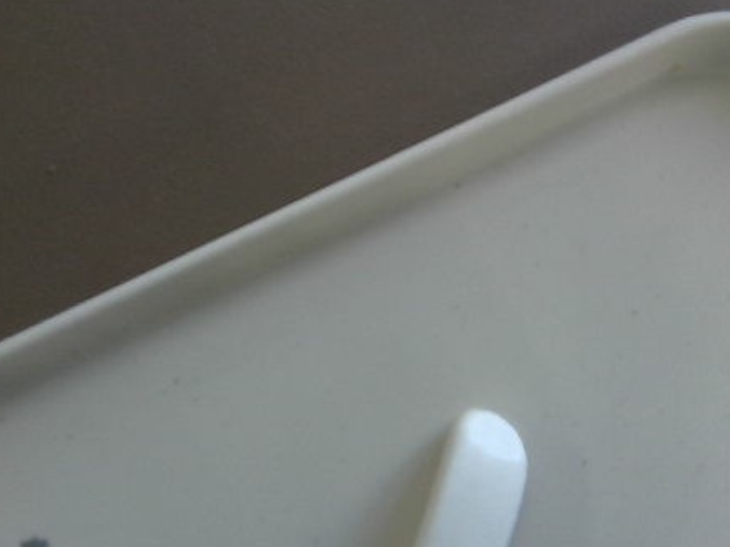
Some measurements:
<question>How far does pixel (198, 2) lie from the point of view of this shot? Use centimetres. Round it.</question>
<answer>The estimated depth of pixel (198, 2) from the camera is 16 cm.</answer>
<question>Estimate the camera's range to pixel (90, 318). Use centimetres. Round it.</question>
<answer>In camera coordinates, pixel (90, 318) has a depth of 15 cm.</answer>
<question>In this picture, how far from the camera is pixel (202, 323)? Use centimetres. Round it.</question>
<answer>Looking through the camera, pixel (202, 323) is about 16 cm away.</answer>
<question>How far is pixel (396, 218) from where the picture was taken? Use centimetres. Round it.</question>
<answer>The range from the camera to pixel (396, 218) is 16 cm.</answer>
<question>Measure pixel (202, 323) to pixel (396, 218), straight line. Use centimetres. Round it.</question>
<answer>The vector from pixel (202, 323) to pixel (396, 218) has a length of 5 cm.</answer>
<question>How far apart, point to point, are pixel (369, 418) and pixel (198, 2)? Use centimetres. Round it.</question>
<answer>The distance separating pixel (369, 418) and pixel (198, 2) is roughly 9 cm.</answer>
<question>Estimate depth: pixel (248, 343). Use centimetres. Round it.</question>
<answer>In this image, the depth of pixel (248, 343) is roughly 16 cm.</answer>
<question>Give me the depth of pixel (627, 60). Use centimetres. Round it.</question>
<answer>In this image, the depth of pixel (627, 60) is roughly 15 cm.</answer>
